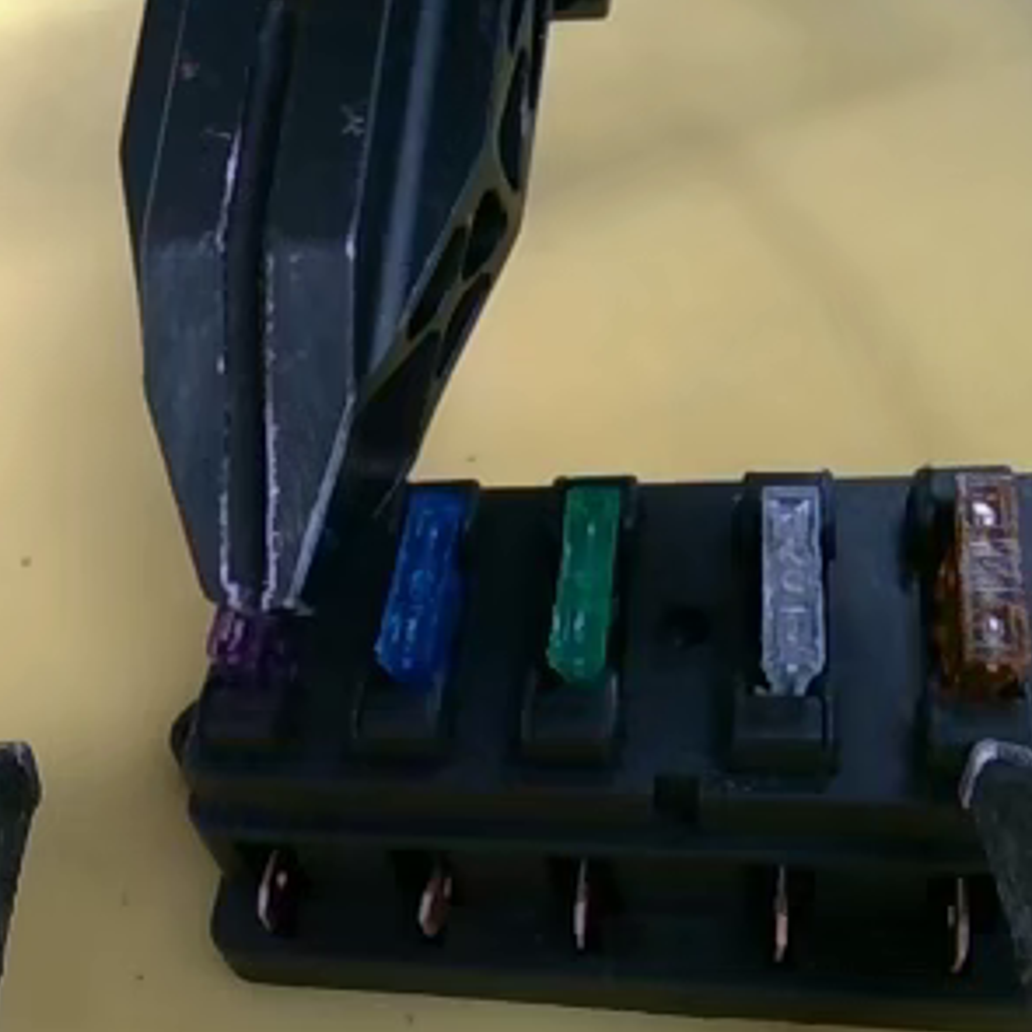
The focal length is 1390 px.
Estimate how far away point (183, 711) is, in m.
0.148
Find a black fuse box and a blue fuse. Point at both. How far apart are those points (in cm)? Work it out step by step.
Black fuse box: at (683, 837), depth ≈ 11.2 cm
Blue fuse: at (425, 578), depth ≈ 11.7 cm
Gap in the image plane ≈ 3.0 cm
Depth gap = 11.7 - 11.2 = 0.5 cm
Distance = sqrt(gap in the image plane^2 + depth gap^2) = sqrt(3.0^2 + 0.5^2) = 3.0 cm
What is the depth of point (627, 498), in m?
0.121
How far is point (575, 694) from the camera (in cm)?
11.2
